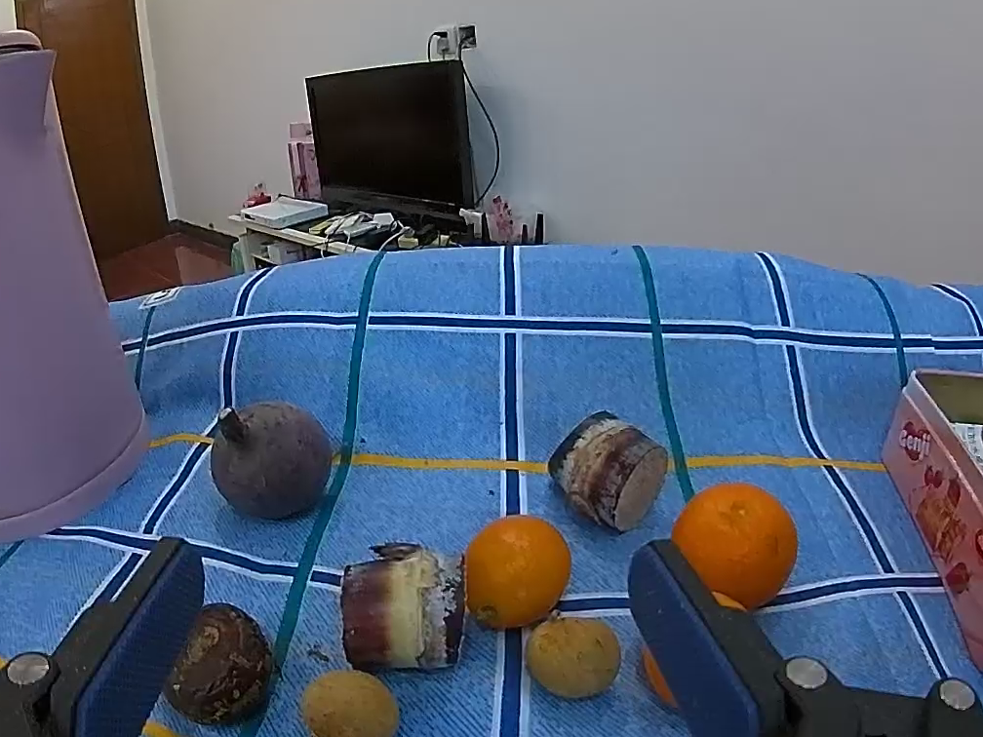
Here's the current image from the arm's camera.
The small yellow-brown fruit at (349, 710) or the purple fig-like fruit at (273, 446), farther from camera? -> The purple fig-like fruit
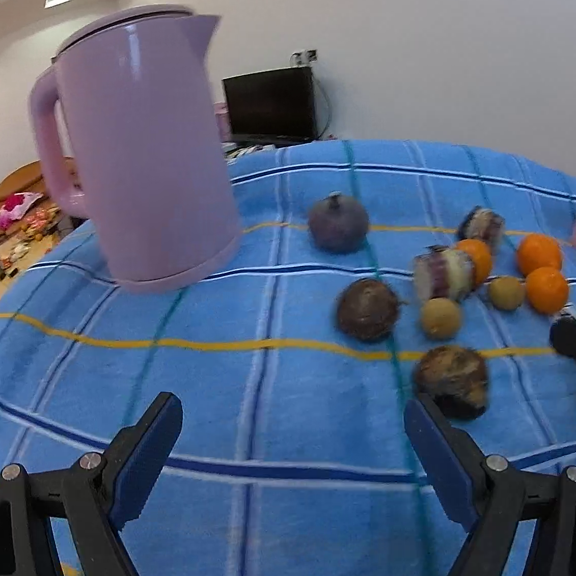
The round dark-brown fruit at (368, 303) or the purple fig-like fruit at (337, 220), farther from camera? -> The purple fig-like fruit
